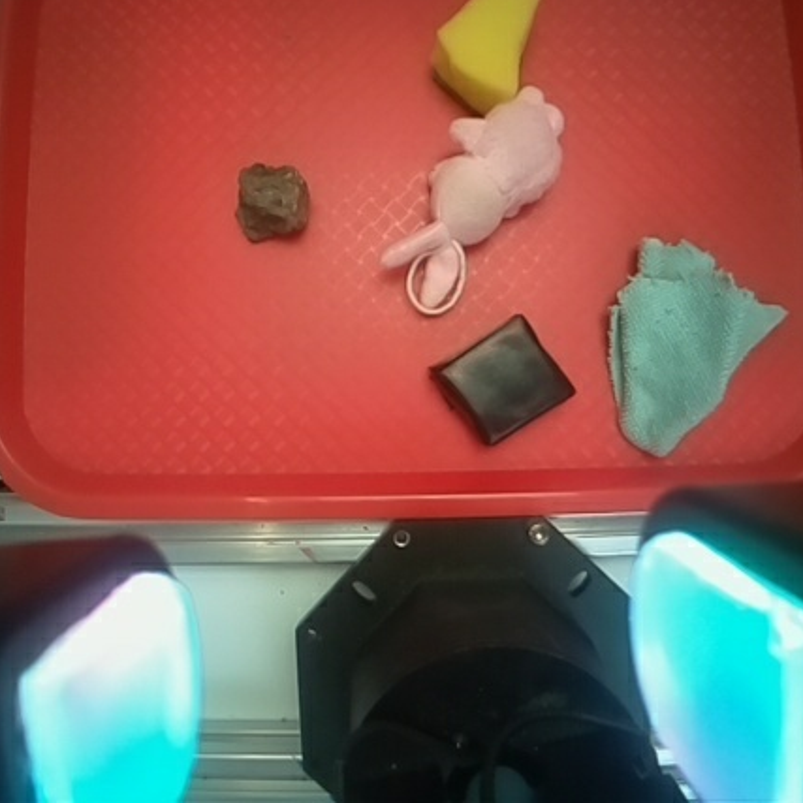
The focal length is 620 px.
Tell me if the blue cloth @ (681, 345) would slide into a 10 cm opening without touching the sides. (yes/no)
yes
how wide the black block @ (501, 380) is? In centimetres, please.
I'd estimate 4.5 cm.
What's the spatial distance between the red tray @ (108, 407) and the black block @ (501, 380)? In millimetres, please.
Roughly 180 mm.
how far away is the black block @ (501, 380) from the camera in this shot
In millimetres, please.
It's 263 mm away.
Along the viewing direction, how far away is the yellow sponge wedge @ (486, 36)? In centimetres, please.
It's 26.3 cm away.
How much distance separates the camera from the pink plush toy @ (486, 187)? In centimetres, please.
It's about 25.7 cm away.
